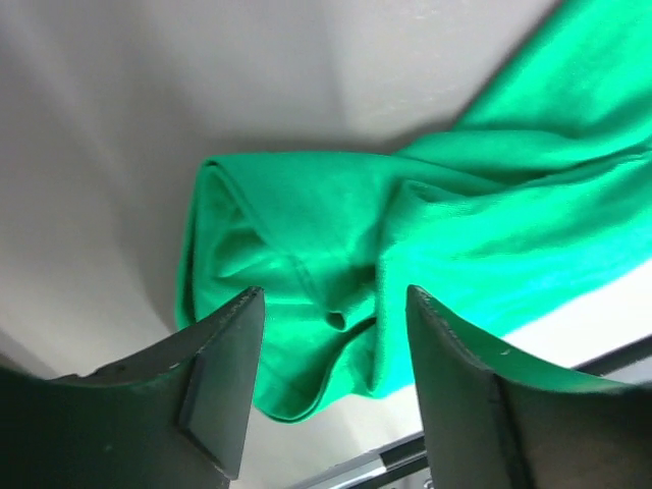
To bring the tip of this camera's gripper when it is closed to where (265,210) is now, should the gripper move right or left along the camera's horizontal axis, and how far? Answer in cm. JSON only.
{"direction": "left", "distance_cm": 2.4}

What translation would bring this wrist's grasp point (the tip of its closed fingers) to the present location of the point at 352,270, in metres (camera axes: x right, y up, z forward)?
(0.009, 0.007, 0.037)

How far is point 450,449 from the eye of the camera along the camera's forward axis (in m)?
0.09

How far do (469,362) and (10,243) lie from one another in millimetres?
160

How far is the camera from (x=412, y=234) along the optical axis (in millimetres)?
157

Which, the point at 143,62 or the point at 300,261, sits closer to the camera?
the point at 143,62

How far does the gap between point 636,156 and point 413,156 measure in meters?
0.10

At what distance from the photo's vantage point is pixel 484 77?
156 millimetres

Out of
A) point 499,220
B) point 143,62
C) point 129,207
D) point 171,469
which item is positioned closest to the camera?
point 171,469

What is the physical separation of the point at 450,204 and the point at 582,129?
7.3cm

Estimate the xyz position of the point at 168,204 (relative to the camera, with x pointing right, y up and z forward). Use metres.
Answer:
(-0.062, 0.016, 0.151)

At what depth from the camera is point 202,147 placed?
14.2 cm

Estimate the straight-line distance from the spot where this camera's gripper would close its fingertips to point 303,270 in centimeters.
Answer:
3.5

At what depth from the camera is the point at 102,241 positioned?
0.15 metres

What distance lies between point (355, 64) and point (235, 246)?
8.3 centimetres

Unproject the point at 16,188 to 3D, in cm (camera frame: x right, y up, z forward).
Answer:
(-10.6, 1.9, 13.3)

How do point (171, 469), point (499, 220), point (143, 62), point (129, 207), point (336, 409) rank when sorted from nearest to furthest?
1. point (171, 469)
2. point (143, 62)
3. point (129, 207)
4. point (499, 220)
5. point (336, 409)

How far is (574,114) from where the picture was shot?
168mm

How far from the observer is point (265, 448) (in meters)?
0.28

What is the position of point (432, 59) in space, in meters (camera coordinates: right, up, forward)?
(0.037, 0.068, 0.146)

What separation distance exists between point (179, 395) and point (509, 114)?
158 mm

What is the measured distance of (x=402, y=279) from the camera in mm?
179

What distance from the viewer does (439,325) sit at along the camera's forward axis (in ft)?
0.34

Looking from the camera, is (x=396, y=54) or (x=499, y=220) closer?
(x=396, y=54)

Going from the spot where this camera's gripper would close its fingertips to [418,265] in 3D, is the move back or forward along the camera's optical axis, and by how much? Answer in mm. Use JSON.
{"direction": "forward", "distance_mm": 29}

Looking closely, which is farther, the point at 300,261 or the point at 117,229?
the point at 300,261

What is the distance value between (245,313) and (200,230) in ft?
0.13
